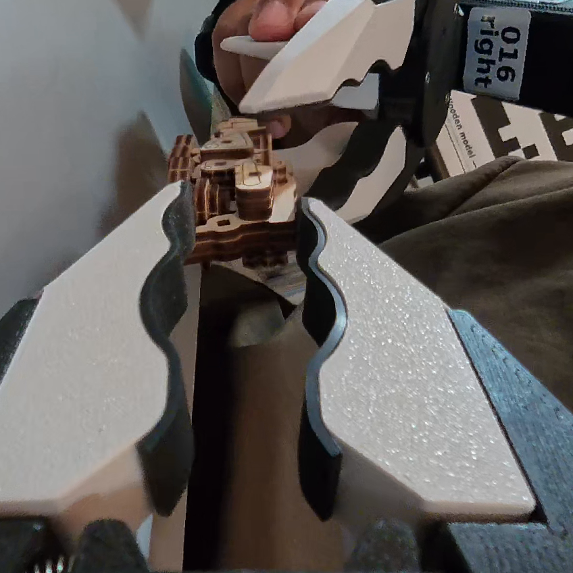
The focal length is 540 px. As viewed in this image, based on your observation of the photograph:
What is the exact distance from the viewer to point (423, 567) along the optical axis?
0.230 ft

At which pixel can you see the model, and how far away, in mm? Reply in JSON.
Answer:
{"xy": [236, 194], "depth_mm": 138}

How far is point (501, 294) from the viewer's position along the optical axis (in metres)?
0.330

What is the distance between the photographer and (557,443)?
0.245 ft

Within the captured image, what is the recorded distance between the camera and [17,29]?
0.577 ft
